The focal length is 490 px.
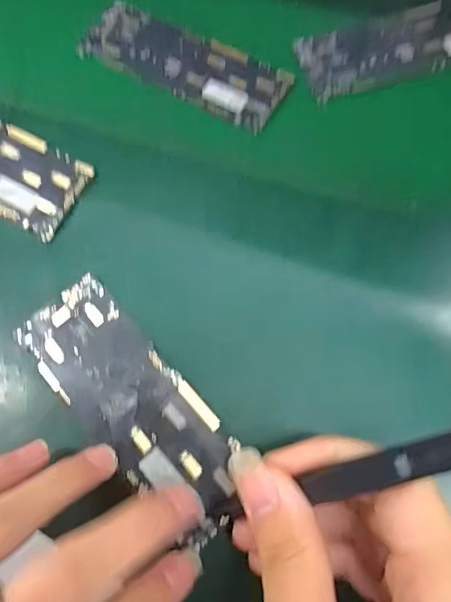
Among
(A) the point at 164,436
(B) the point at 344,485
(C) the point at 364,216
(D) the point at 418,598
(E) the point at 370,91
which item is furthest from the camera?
(E) the point at 370,91

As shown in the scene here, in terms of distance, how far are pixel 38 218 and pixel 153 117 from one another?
0.08 metres

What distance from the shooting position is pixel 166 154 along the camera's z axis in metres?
0.26

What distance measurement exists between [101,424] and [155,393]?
0.03 m

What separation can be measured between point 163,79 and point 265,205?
0.337 ft

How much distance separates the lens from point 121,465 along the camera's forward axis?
0.670ft

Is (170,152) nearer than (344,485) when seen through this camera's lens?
No

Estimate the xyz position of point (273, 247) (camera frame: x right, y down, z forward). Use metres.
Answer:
(0.023, -0.026, 0.234)

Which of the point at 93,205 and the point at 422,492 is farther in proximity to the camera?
the point at 93,205

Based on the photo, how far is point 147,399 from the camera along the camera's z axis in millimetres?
213

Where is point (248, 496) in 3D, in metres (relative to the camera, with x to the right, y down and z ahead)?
(0.007, 0.064, 0.161)

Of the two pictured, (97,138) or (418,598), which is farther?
(97,138)

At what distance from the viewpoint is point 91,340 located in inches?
8.78

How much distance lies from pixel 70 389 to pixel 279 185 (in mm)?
142

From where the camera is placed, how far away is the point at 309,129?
26.3cm

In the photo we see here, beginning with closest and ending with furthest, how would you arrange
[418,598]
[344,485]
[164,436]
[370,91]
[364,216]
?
[418,598] < [344,485] < [164,436] < [364,216] < [370,91]

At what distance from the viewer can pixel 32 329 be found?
8.82 inches

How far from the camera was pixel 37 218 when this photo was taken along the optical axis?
0.789 feet

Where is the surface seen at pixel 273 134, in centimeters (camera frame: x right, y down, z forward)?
(2.6, -9.1, 26.4)

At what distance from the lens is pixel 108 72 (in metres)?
0.28

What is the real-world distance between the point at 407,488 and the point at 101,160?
0.21 metres

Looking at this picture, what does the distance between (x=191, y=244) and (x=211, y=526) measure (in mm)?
126

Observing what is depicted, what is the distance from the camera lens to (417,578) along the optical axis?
0.13m
